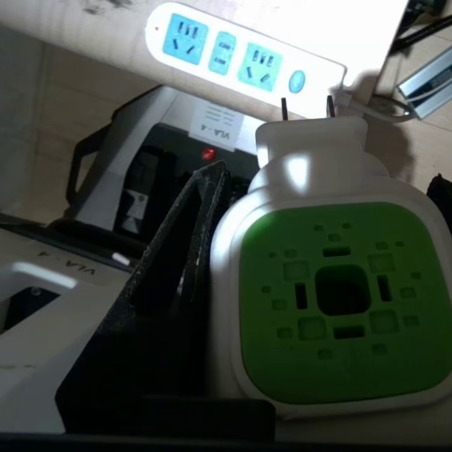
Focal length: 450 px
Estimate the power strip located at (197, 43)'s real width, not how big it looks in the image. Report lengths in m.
around 0.052 m
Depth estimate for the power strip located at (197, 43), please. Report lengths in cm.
around 38.3 cm
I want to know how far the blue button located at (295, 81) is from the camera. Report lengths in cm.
around 38.4 cm
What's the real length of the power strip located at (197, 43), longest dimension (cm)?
around 16.9 cm
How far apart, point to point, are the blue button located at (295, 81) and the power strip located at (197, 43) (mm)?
around 91 mm
